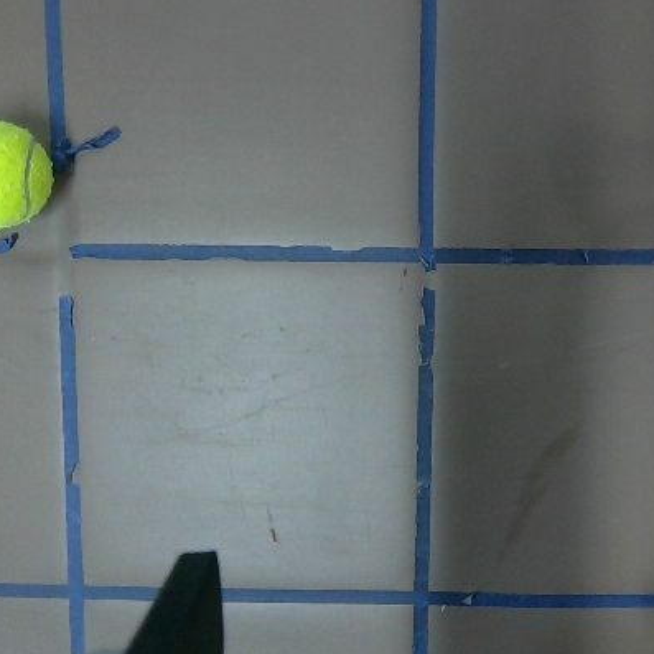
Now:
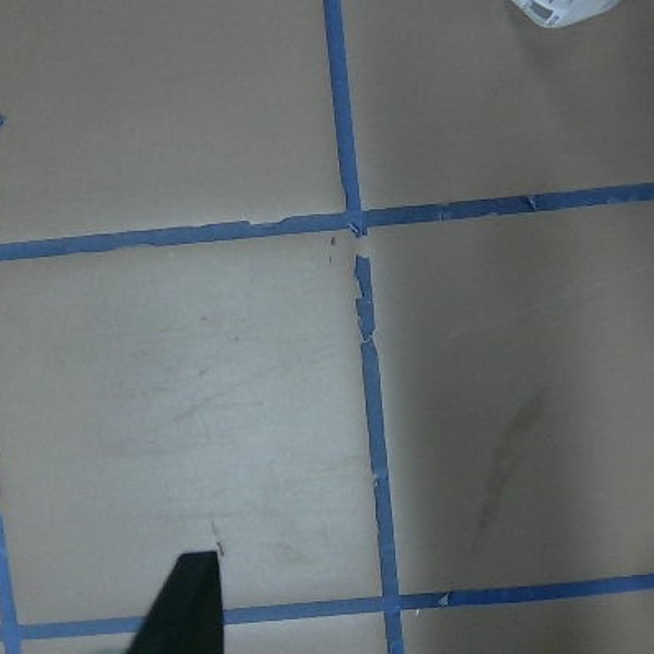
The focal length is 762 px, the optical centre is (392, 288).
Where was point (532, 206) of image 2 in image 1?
[586, 260]
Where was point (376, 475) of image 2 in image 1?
[420, 483]
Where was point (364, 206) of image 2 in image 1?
[436, 244]
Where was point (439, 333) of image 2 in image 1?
[490, 363]
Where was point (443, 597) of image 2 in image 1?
[468, 597]
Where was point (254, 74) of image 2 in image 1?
[351, 117]
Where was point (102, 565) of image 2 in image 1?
[166, 539]
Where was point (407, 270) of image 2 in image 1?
[468, 305]
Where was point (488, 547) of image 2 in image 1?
[512, 557]
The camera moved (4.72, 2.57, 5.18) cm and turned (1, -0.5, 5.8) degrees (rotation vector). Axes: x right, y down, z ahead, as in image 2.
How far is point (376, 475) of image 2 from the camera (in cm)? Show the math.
Match in image 1: (420, 483)
Lens distortion: small
Corrected for the turn = (420, 483) rotated by (-1, 0.5, -5.8) degrees = (447, 493)
Parallax in x = 447 − 376 = 71 px
Pixels from centre = 447 − 392 = 55 px
Depth = (focal length × move right − pixels from centre × move ahead) / parallax = (762 × 4.72 − 55 × 5.18) / 71 = (3596.64 − 284.9) / 71 = 3311.74 / 71 = 46.6 cm
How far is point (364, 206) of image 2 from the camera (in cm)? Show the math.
Match in image 1: (436, 244)
Lens distortion: small
Corrected for the turn = (436, 244) rotated by (-1, 0.5, -5.8) degrees = (439, 253)
Parallax in x = 439 − 364 = 75 px
Pixels from centre = 439 − 392 = 47 px
Depth = (focal length × move right − pixels from centre × move ahead) / parallax = (762 × 4.72 − 47 × 5.18) / 75 = (3596.64 − 243.46) / 75 = 3353.18 / 75 = 44.7 cm
